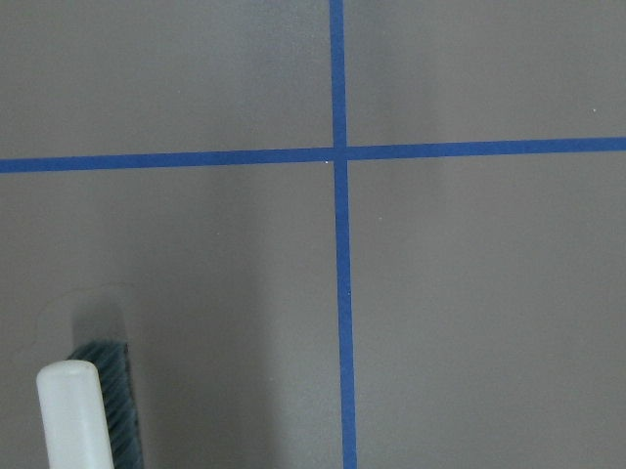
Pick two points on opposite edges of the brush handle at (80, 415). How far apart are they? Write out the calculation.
True size ≈ 3.6 cm
Edges: (43, 422), (104, 412)
Size in pixels = √((104 − 43)² + (422 − 412)²) = 62 px
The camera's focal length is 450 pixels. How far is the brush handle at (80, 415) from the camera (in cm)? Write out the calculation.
Depth = focal length × true size ÷ size in pixels = 450 × 3.6 ÷ 62 = 26.1 cm
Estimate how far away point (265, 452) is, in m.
0.330
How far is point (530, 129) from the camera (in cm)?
32.6
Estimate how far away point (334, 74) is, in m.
0.327
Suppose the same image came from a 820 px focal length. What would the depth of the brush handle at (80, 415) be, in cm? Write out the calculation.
Depth = focal length × true size ÷ size in pixels = 820 × 3.6 ÷ 62 = 47.6 cm
